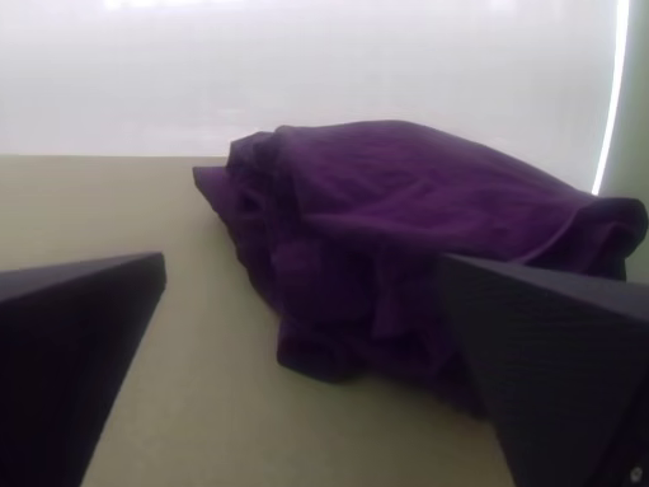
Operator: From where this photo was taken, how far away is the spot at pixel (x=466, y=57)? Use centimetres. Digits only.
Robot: 60.4
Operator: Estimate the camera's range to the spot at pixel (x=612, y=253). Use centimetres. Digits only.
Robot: 20.0
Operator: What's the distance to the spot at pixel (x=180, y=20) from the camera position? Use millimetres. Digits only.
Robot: 559
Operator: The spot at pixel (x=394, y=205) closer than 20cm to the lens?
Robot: no
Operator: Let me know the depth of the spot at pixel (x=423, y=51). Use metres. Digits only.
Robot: 0.598
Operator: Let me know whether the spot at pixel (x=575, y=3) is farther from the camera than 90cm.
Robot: no
